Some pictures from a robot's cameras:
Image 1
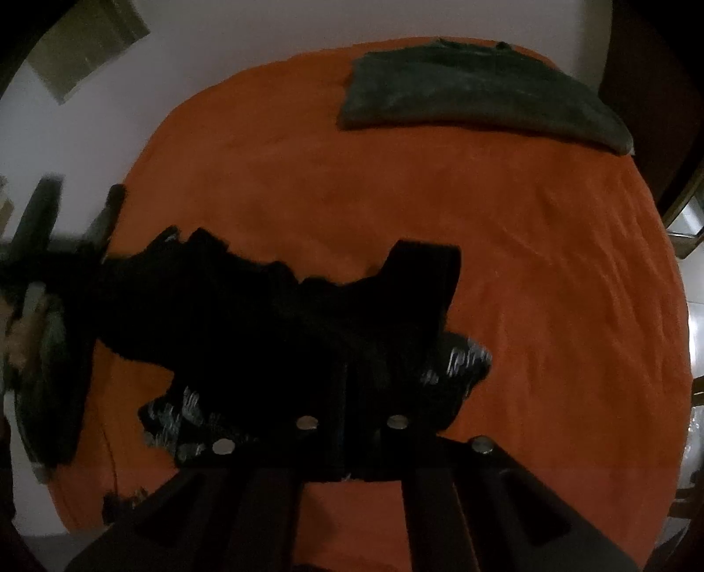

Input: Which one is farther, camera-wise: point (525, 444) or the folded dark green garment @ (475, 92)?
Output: The folded dark green garment @ (475, 92)
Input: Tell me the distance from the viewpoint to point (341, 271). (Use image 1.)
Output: 11.9in
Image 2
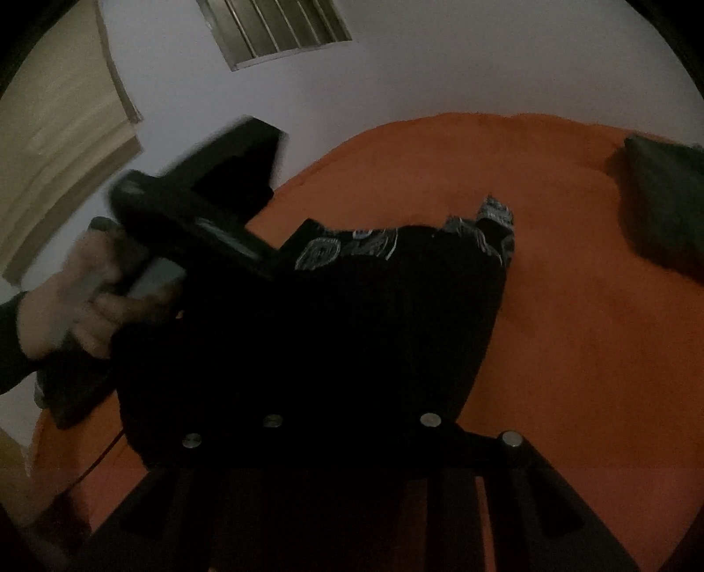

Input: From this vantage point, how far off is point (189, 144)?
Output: 26.7in
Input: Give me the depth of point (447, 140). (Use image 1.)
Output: 13.7in
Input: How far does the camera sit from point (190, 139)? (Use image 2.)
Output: 26.5in
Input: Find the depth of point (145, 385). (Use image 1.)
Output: 12.1in
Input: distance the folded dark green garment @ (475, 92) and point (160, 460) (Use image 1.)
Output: 28.7in
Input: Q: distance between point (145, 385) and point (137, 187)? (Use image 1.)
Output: 23.2in
